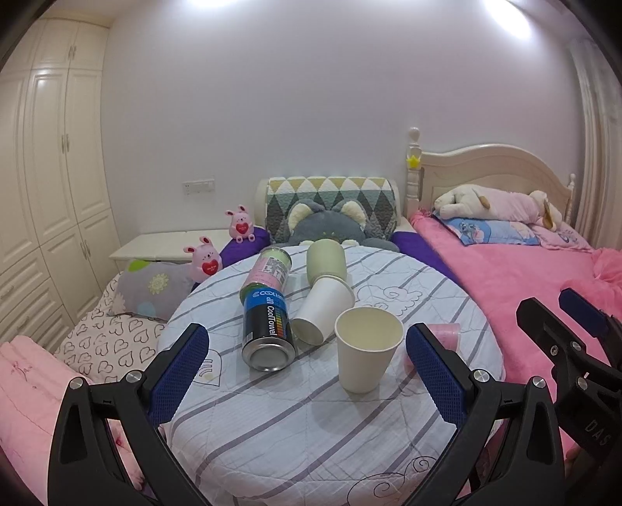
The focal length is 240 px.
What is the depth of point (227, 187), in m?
1.342
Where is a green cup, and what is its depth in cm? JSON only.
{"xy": [325, 255], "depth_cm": 42.8}
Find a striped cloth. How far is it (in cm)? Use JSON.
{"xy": [286, 438], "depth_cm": 19.2}
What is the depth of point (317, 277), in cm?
39.6
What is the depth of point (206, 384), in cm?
24.9
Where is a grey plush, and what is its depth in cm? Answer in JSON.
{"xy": [325, 224], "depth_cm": 103.4}
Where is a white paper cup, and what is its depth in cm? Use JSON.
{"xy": [370, 334], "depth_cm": 25.5}
